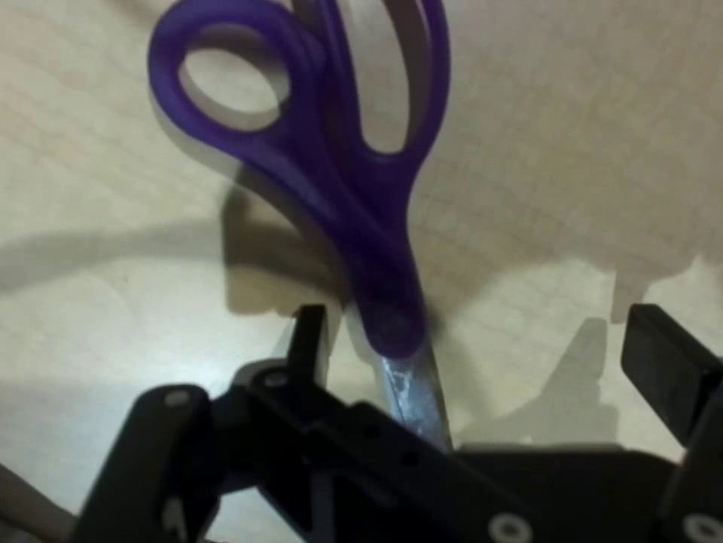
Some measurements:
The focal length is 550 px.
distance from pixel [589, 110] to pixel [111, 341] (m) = 0.15
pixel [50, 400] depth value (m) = 0.16
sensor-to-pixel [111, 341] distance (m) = 0.16
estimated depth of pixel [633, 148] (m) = 0.16
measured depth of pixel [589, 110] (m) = 0.16
